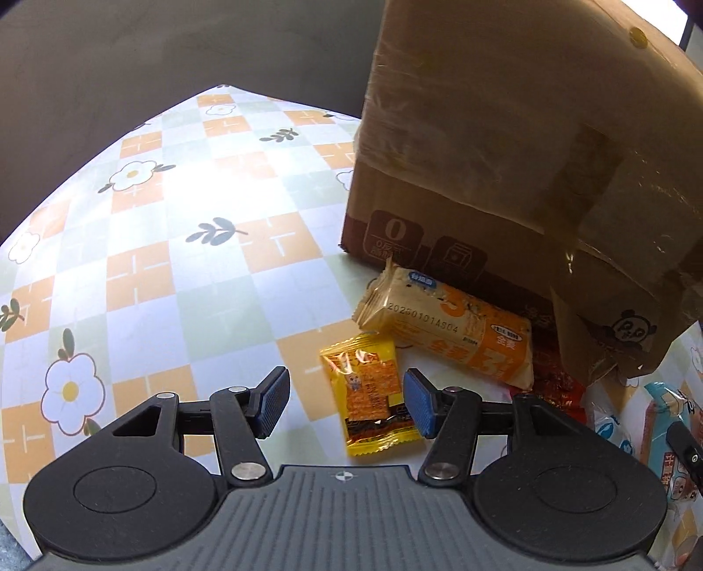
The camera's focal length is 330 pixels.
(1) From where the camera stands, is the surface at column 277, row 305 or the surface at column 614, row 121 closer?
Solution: surface at column 614, row 121
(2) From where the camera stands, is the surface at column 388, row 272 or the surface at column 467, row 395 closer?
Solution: surface at column 467, row 395
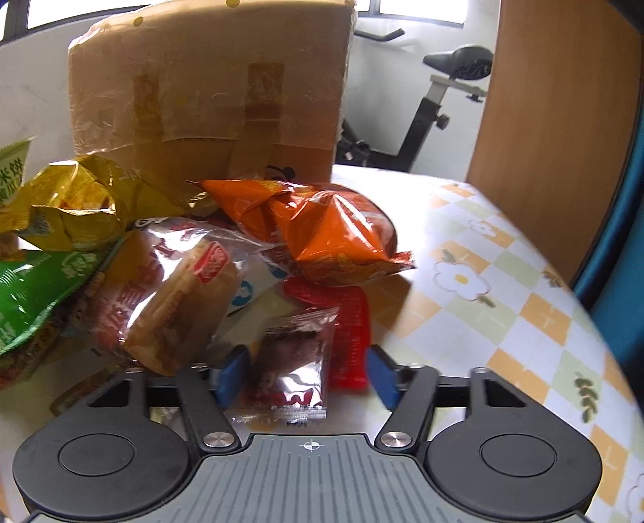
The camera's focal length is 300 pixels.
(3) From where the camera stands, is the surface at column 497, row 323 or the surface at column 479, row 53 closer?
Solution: surface at column 497, row 323
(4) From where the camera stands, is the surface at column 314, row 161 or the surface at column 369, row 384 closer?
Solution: surface at column 369, row 384
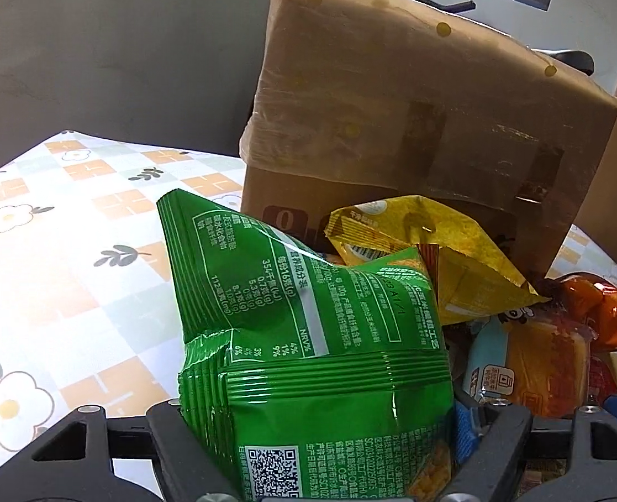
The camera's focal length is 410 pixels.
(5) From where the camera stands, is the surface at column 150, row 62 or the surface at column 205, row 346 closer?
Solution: surface at column 205, row 346
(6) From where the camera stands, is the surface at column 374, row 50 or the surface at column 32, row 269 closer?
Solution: surface at column 374, row 50
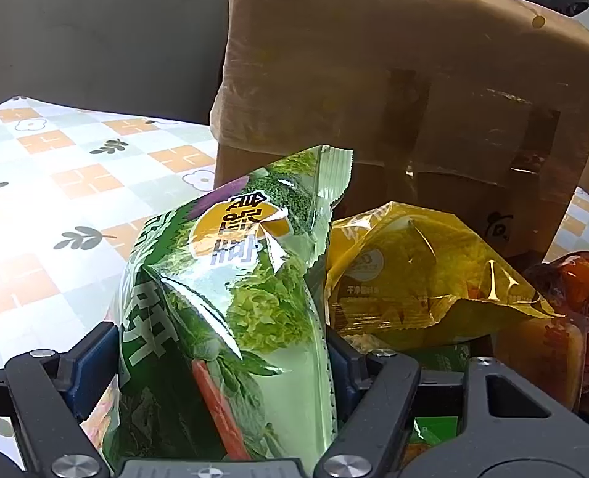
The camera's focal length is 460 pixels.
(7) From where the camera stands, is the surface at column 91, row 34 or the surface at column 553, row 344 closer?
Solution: surface at column 553, row 344
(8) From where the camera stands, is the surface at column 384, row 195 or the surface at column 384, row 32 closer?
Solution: surface at column 384, row 32
